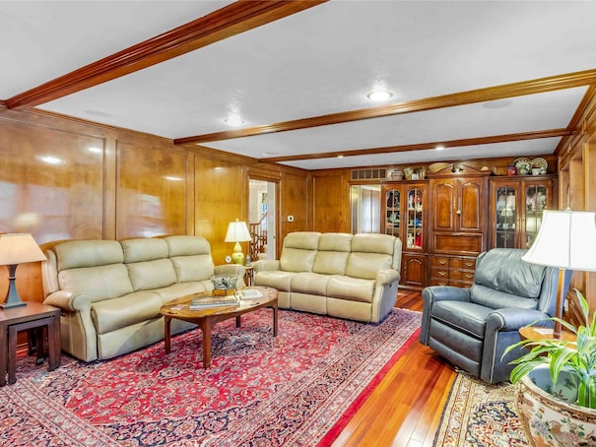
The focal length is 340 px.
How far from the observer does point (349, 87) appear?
2681 millimetres

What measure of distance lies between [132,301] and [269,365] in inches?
57.7

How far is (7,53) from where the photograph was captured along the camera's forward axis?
217 cm

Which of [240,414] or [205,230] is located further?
[205,230]

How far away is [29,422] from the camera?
2139mm

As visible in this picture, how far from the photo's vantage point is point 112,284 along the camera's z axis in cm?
351

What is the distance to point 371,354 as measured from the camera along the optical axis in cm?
316

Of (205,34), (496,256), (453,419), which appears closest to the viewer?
(205,34)

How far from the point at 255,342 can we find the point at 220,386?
888 millimetres

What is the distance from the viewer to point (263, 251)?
900 cm

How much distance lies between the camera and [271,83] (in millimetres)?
2621

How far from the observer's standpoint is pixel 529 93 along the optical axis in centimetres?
254

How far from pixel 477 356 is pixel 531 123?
259cm

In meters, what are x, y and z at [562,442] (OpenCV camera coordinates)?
(1.03, 0.85, 1.32)

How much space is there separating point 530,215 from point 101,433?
19.2 ft

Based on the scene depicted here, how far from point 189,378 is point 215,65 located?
2.32m

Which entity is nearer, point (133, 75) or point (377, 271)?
point (133, 75)

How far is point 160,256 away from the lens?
13.6ft

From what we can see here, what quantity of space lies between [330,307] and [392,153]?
2.56 meters

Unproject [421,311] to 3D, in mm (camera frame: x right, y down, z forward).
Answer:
(1662, 1190, 4609)

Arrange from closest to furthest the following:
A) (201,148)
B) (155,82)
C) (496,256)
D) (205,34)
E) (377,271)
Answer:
(205,34), (155,82), (496,256), (377,271), (201,148)

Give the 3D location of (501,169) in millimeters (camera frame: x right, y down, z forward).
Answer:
(3415, -898, 5709)

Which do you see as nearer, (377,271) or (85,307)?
(85,307)
